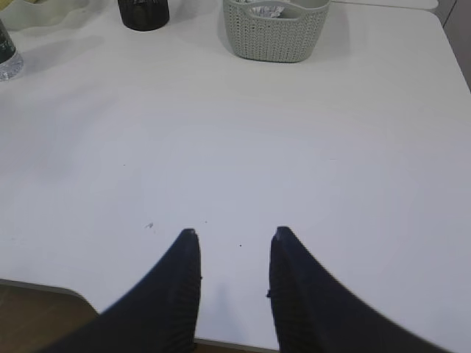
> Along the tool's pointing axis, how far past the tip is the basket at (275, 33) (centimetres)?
Depth-wise, along the approach, the basket lies in front of the fingers by 42.3 centimeters.
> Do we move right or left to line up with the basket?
In the photo, the basket is found to the right of the gripper.
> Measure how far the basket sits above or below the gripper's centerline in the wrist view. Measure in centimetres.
In the eye-in-hand camera, the up/down gap between the gripper's aim and the basket is 2.9 centimeters up.
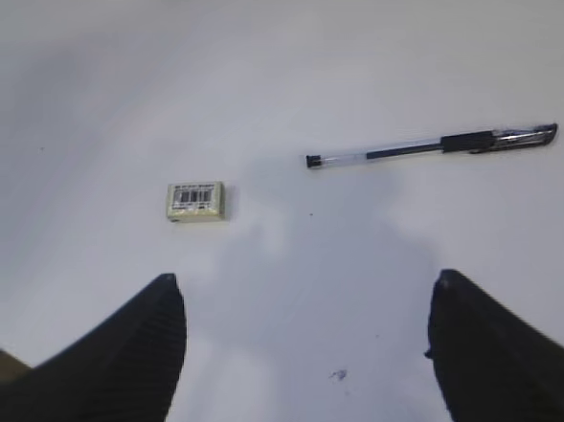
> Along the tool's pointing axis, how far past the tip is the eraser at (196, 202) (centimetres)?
Depth-wise, along the approach, the eraser at (196, 202) lies in front of the fingers by 14.9 centimeters.
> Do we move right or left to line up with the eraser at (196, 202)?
In the photo, the eraser at (196, 202) is found to the left of the gripper.
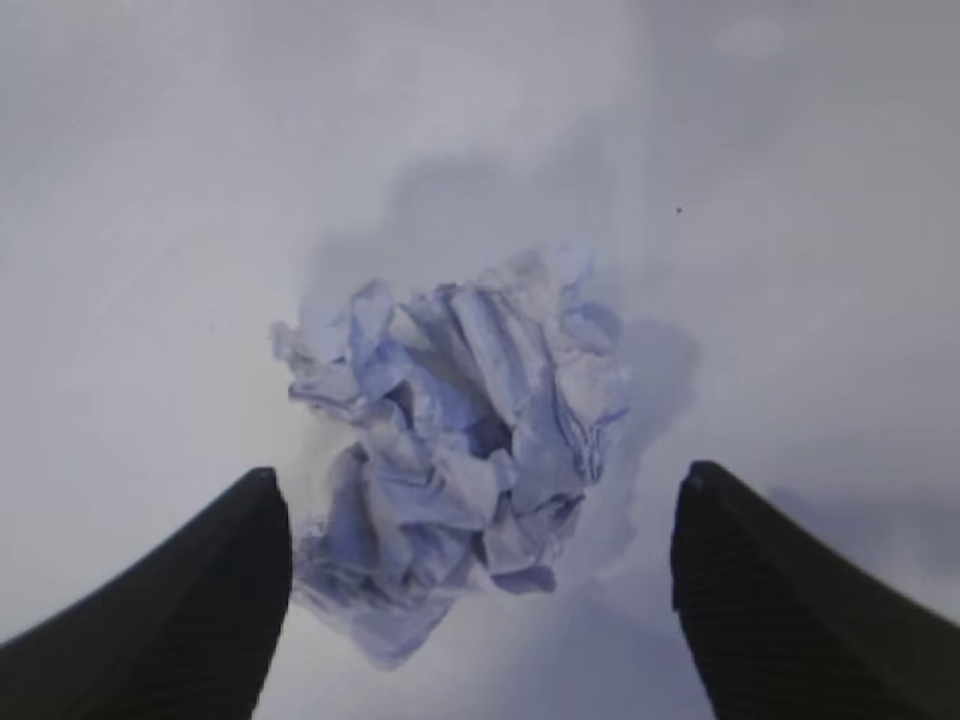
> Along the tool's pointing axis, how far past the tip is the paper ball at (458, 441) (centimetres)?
Depth-wise, along the approach, the paper ball at (458, 441) lies in front of the fingers by 0.5 centimeters.
